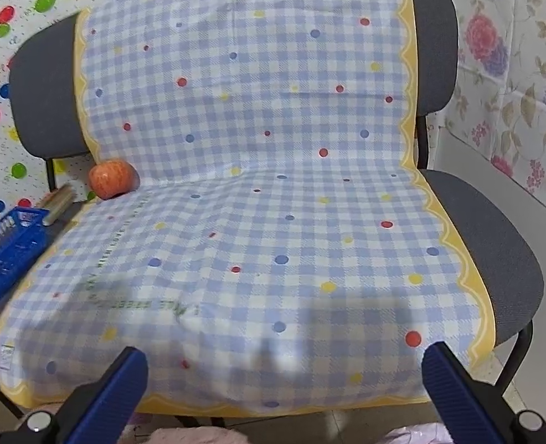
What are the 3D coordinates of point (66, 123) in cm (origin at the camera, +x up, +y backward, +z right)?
(19.1, -53.5, -38.4)

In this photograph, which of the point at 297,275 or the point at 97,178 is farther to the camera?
the point at 97,178

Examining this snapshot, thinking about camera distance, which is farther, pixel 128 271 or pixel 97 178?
pixel 97 178

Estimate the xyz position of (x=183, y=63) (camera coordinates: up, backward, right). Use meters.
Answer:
(0.254, -0.490, -0.142)

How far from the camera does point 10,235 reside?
1.443ft

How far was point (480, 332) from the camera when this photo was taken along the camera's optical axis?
266 mm

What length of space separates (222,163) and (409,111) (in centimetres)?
33.1

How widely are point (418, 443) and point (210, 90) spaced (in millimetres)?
596

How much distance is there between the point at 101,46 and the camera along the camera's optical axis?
486 mm

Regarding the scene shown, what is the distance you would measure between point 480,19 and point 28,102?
37.29 inches

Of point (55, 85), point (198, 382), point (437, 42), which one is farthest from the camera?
point (55, 85)

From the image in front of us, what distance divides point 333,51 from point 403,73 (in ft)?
0.386

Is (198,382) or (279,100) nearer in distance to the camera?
(198,382)

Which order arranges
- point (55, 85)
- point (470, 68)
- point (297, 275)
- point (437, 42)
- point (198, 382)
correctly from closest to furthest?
point (198, 382)
point (297, 275)
point (437, 42)
point (55, 85)
point (470, 68)

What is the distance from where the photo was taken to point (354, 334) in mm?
284

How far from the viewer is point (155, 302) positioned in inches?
12.41

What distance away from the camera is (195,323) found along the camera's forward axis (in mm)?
300

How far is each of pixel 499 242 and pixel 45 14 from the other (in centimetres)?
89.9

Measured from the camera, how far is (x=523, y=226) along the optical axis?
0.577m

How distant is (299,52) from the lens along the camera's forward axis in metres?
0.493

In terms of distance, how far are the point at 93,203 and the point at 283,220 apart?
363mm

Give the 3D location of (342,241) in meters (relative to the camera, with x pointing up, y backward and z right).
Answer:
(-0.022, -0.386, 0.080)

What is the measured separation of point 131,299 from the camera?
323 mm
